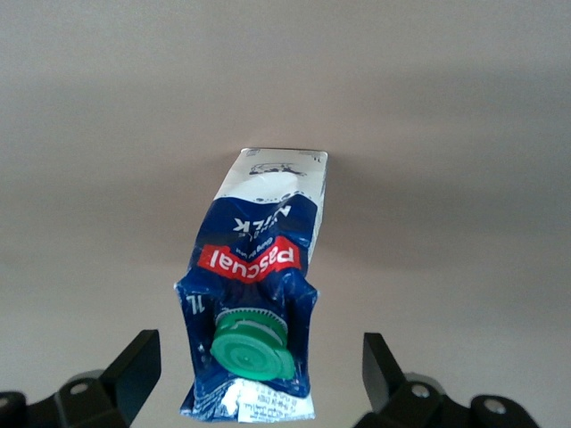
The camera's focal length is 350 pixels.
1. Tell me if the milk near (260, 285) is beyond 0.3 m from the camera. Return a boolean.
false
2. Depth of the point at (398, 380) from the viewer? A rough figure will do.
0.11 m
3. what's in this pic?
A blue and white Pascual carton with a green cap and a red logo sits on a plain pale surface between two black gripper fingers, and its printing is upside down in the view.
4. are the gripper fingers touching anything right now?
No, both fingers are clear of any object.
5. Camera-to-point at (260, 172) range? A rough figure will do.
0.23 m
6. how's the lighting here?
It's fairly dim and soft, with faint shadows on the surface.
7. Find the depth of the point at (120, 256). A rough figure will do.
0.37 m
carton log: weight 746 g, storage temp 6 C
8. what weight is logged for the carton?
The logged weight is 746 g.
